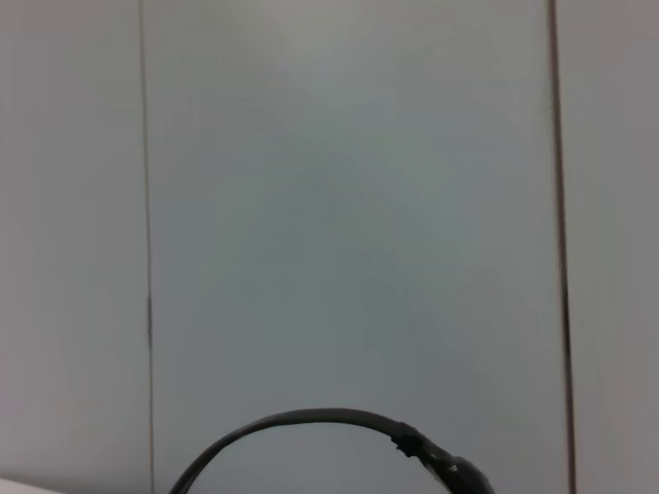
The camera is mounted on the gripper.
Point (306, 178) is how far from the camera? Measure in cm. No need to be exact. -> It's roughly 54 centimeters from the lens.
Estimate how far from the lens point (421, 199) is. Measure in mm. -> Roughly 489 millimeters from the viewpoint.
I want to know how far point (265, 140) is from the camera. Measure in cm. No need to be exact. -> 56 centimeters from the camera.
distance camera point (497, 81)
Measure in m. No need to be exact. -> Somewhere near 0.46 meters.
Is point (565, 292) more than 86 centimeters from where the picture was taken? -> no
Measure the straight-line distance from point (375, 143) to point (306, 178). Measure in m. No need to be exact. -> It comes to 0.07 meters.
